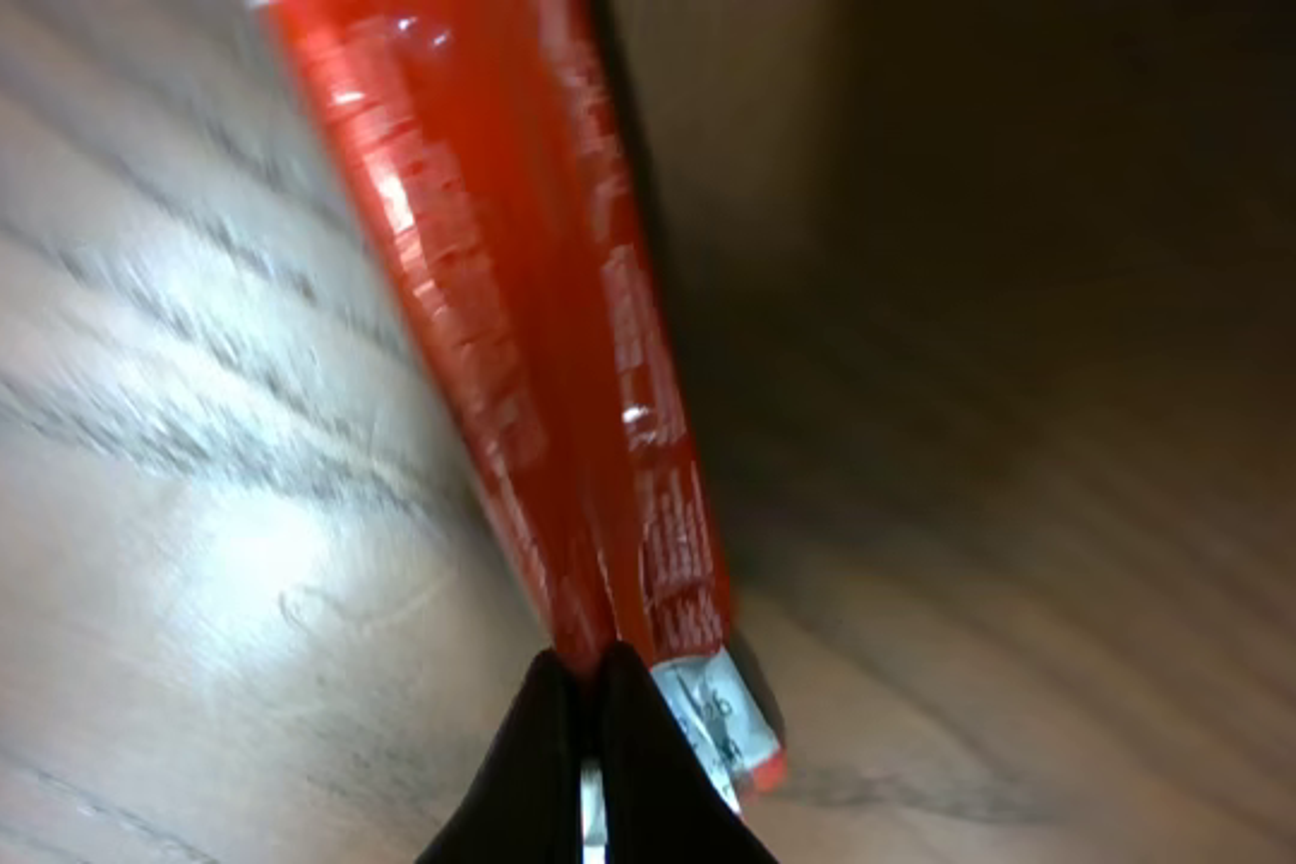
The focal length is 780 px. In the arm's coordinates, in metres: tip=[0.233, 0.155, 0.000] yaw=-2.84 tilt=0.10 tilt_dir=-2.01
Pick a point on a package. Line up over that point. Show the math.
Package: at (450, 85)
Where the gripper would land: (562, 652)
Error right in the image ≈ -0.012 m
Error up in the image ≈ 0.071 m
Image right, in the arm's axes = (cos(yaw), sin(yaw)) = (cos(-2.84), sin(-2.84)) = (-0.955, -0.297)
Image up, in the arm's axes = (-sin(yaw), cos(yaw)) = (0.297, -0.955)
Move = error right × image right + error up × image up = -0.012 × (-0.955, -0.297) + 0.071 × (0.297, -0.955) = (0.033, -0.064) m
New position = tip + move = (0.233, 0.155) + (0.033, -0.064) = (0.266, 0.091) m
Length of the move = √(0.033² + (-0.064)²) = 0.072 m
Lined up before moving (within 0.02 m)? 0.072 ≥ 0.02, so no
